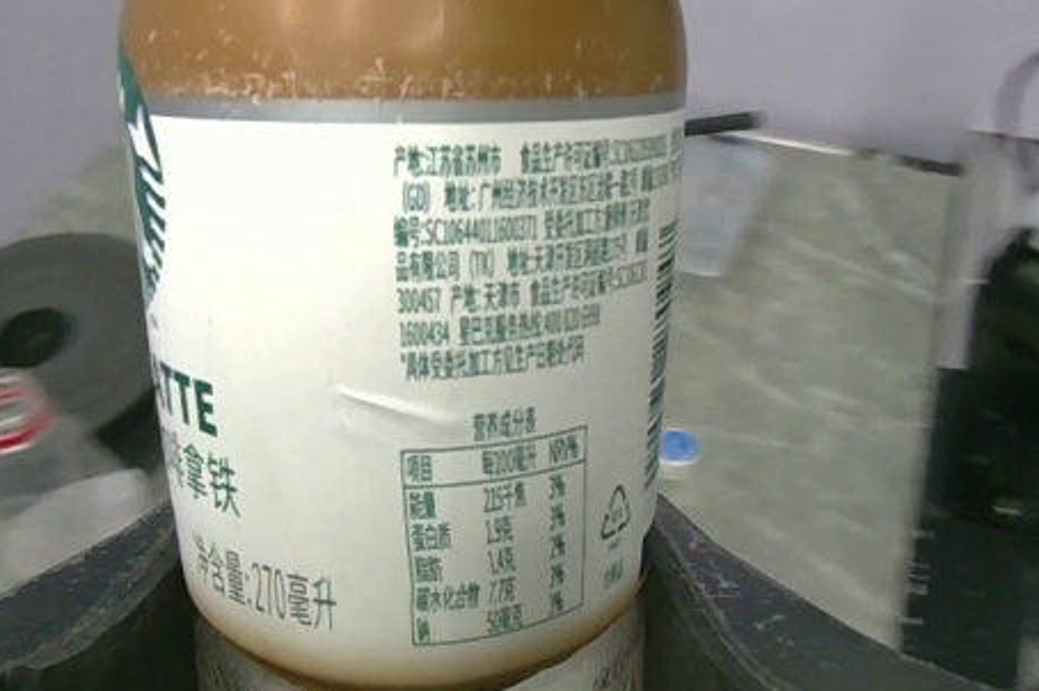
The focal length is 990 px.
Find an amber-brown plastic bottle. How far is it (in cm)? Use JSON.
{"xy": [406, 33], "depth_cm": 7.1}
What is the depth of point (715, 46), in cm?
84.6
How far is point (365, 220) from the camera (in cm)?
7.4
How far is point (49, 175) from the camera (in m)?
0.830
